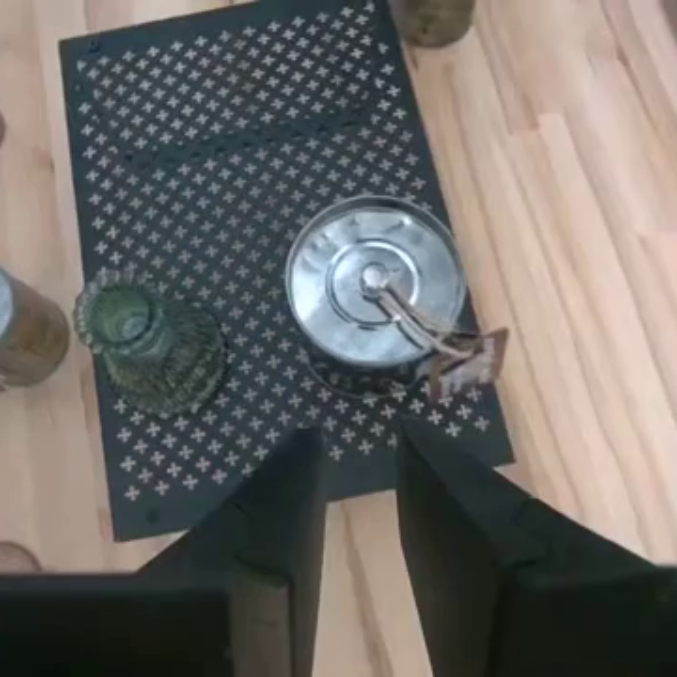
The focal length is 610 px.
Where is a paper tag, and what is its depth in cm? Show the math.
Pixel: (457, 373)
Opposite edges: (430, 378), (504, 350)
Apparent span = √((504 − 430)² + (378 − 350)²) = 79 px
True span ≈ 3.5 cm
Distance = focal length × true span ÷ apparent span = 610 × 3.5 ÷ 79 = 27.0 cm
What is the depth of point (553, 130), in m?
0.516
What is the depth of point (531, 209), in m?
0.500
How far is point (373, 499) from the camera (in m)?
0.447
